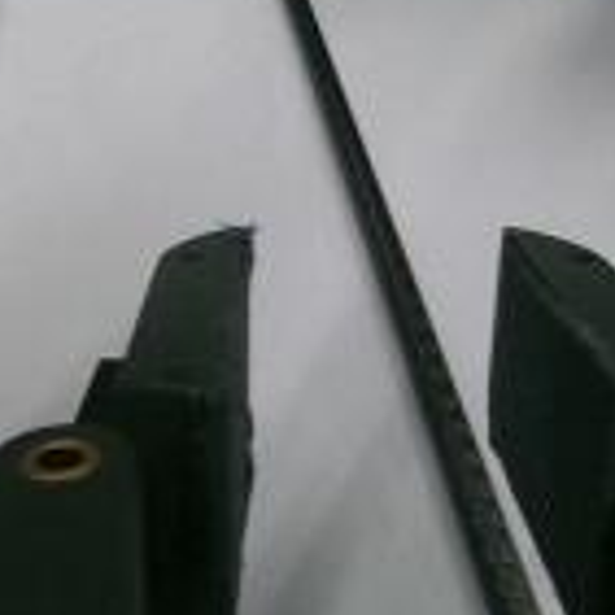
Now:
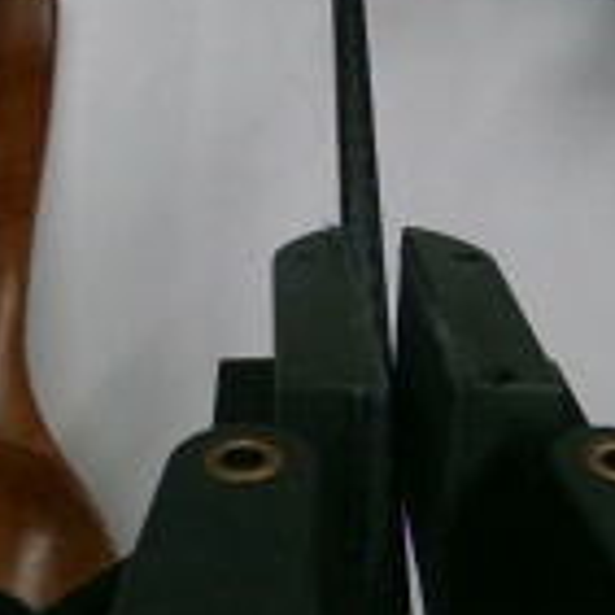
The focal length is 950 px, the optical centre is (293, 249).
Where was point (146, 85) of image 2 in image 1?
[78, 67]
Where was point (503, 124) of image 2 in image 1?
[486, 105]
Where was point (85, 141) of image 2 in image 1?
[2, 130]
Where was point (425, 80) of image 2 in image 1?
[397, 58]
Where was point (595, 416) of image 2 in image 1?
hidden
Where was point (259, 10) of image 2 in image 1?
out of view
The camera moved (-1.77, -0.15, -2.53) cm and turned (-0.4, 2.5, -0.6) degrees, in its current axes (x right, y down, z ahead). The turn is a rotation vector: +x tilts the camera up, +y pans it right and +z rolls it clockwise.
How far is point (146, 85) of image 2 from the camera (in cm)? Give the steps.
Same point in image 1: (78, 67)
Lens distortion: small
With the camera's turn undone = (78, 67) rotated by (0.4, -2.5, 0.6) degrees = (36, 56)
Parallax in x = 36 - 146 = -110 px
Pixels from centre = 36 - 293 = -257 px
Depth = (focal length · move right - pixels from centre · move ahead) / parallax = (950 · (-1.77) - (-257) · (-2.53)) / (-110) = (-1681.5 - 650.21) / (-110) = -2331.71 / (-110) = 21.2 cm
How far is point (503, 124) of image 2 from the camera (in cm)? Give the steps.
Same point in image 1: (486, 105)
Lens distortion: small
With the camera's turn undone = (486, 105) rotated by (0.4, -2.5, 0.6) degrees = (445, 101)
Parallax in x = 445 - 503 = -58 px
Pixels from centre = 445 - 293 = 152 px
Depth = (focal length · move right - pixels from centre · move ahead) / parallax = (950 · (-1.77) - 152 · (-2.53)) / (-58) = (-1681.5 - (-384.56)) / (-58) = -1296.94 / (-58) = 22.4 cm
